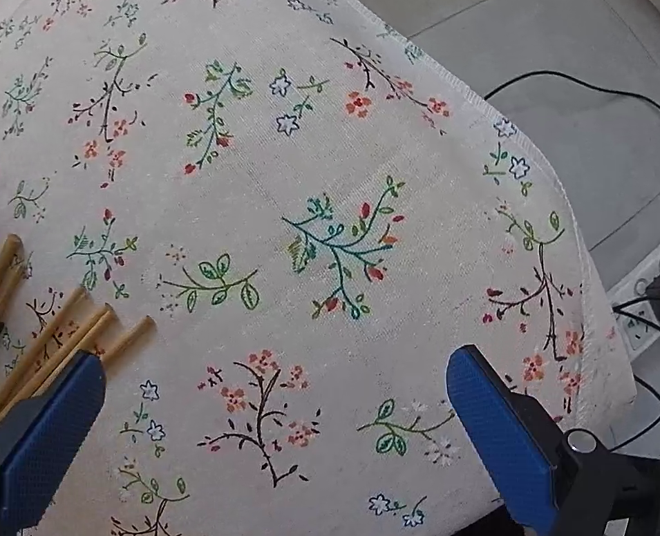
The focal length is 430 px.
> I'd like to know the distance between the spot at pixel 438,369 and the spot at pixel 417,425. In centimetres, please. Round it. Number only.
2
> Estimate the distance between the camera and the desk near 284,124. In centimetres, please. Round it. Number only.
16
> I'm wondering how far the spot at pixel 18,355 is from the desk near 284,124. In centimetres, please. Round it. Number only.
19
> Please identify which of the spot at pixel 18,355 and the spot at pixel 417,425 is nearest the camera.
spot at pixel 417,425
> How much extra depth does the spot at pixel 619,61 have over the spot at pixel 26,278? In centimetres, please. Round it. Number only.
19
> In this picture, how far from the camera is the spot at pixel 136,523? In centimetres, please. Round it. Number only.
17
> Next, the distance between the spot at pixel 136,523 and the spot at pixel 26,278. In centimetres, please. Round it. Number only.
14
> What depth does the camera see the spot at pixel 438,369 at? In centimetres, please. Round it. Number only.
15
